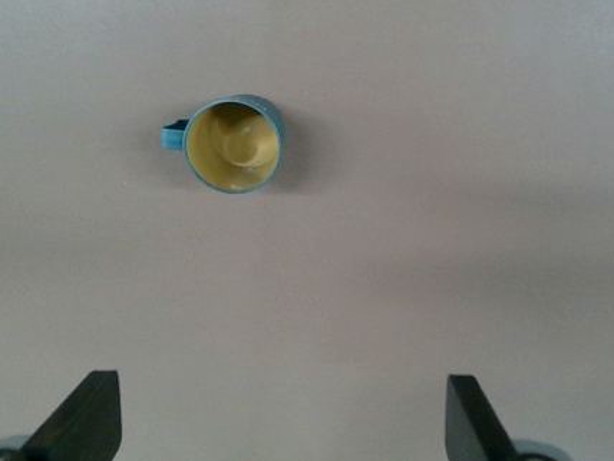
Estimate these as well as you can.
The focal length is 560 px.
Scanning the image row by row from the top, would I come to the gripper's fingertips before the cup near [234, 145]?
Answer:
no
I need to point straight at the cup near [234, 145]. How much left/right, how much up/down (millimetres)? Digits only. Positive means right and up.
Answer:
[-77, +52]
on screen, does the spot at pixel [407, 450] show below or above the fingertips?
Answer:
below
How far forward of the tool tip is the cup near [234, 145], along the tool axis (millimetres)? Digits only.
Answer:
408
